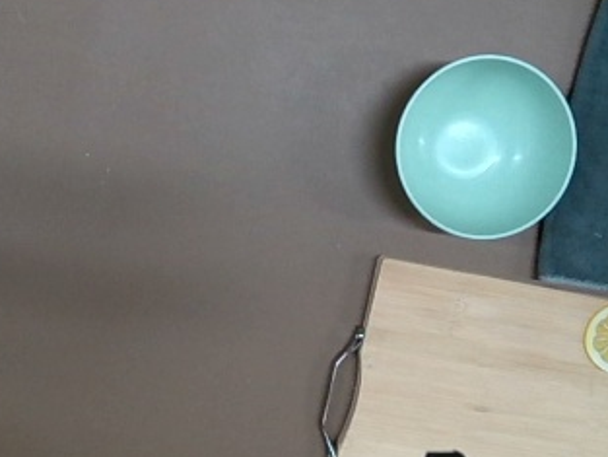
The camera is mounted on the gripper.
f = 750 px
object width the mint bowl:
13.1 centimetres
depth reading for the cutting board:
60.3 centimetres
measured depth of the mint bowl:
58.1 centimetres
